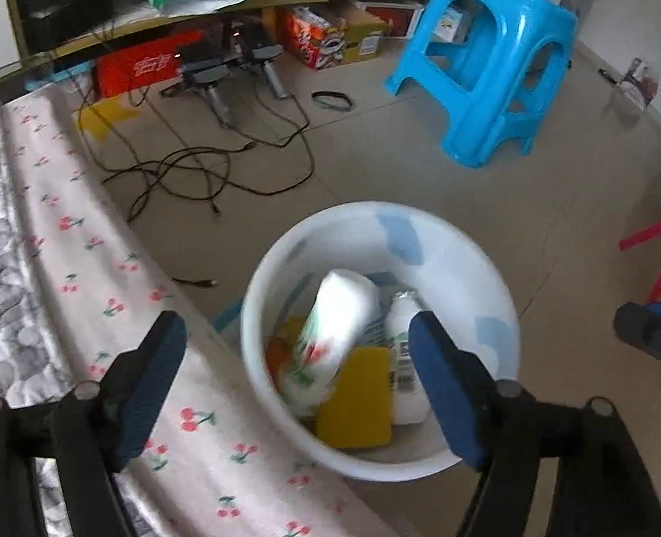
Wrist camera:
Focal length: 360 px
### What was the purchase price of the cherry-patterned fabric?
The photo cannot show its price.

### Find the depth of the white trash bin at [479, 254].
255 millimeters

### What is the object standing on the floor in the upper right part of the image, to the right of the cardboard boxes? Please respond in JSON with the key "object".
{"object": "blue plastic stool"}

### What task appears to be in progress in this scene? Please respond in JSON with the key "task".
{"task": "placing items into, or removing items from, a round container on the floor"}

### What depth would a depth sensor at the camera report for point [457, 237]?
260 millimeters

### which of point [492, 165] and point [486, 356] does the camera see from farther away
point [492, 165]

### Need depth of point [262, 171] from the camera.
667 millimeters

